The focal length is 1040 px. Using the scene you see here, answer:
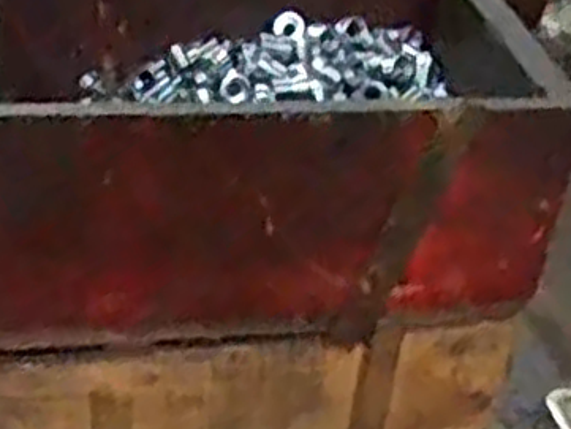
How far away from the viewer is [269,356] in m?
0.649

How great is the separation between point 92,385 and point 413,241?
0.697ft

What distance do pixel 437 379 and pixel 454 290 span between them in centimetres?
7.1

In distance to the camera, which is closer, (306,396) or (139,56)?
(306,396)

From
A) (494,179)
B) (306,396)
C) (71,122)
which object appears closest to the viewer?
(71,122)

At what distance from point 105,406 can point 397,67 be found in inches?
11.71

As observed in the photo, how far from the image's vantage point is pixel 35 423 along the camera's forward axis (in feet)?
2.102

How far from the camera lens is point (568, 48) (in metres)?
2.548

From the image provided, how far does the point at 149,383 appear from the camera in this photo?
0.638 m

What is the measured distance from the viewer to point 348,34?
76.2 cm

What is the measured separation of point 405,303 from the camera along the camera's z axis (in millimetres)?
653

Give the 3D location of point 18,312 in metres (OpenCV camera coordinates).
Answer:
(-0.152, 0.056, 0.588)

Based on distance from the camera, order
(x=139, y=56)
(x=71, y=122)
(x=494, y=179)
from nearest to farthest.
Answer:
(x=71, y=122), (x=494, y=179), (x=139, y=56)

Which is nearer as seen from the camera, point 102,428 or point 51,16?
point 102,428

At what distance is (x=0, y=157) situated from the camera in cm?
52.8

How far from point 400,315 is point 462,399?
95 mm

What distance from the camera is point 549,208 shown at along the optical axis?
0.630m

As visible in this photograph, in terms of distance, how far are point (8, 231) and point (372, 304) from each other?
0.728ft

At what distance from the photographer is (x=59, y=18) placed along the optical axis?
0.726 m

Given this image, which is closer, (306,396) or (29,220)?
(29,220)

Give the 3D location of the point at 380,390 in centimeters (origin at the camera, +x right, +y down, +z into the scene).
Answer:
(6.2, 11.5, 68.4)

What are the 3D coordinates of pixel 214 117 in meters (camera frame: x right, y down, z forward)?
(-0.037, -0.050, 0.546)

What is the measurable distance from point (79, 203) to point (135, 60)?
21.5 centimetres
